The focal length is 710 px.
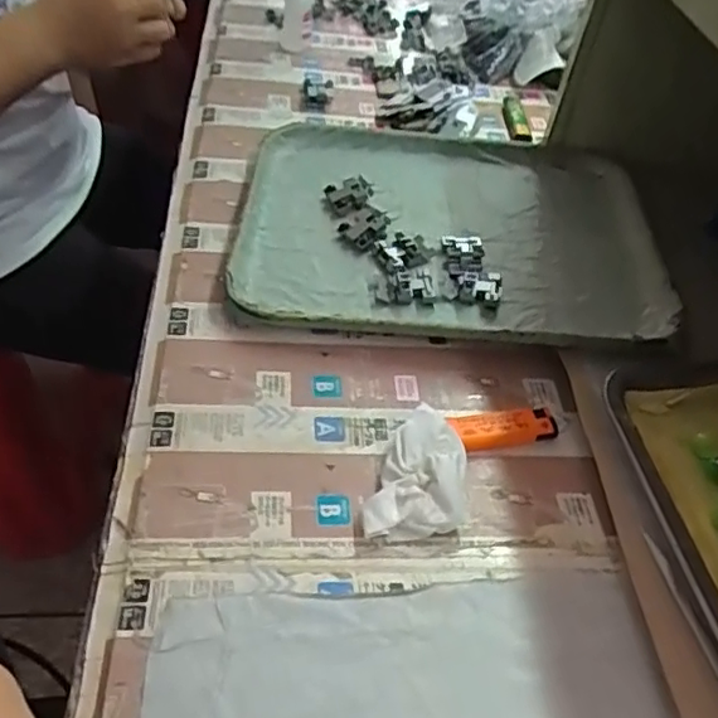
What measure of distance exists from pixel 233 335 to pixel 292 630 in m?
0.217

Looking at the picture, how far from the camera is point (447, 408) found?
19.52 inches

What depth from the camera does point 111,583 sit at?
1.258 feet

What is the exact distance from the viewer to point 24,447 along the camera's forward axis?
3.503 ft

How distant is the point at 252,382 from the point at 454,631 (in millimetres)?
207

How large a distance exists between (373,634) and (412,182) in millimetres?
400

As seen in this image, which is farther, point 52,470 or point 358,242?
point 52,470

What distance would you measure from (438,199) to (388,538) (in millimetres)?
333

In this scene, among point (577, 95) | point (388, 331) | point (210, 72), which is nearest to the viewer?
point (388, 331)

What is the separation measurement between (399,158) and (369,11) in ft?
1.188

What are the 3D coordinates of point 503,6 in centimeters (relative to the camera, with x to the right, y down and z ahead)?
(17.1, -41.8, 84.2)

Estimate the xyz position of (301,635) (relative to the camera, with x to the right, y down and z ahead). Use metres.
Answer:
(-0.030, 0.145, 0.372)

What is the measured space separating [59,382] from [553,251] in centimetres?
73.4

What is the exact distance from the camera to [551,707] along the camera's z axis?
14.26 inches

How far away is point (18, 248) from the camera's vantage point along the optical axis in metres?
0.765

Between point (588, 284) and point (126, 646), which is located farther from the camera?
point (588, 284)

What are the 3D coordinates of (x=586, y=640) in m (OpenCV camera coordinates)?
(0.123, 0.153, 0.385)

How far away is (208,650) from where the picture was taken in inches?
14.19

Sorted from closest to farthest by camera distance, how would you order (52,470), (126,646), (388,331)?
(126,646)
(388,331)
(52,470)

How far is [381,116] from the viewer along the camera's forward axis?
73.2 centimetres

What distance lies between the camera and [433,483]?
424mm

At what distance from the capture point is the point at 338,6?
926 mm

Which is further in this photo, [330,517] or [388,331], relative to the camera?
[388,331]
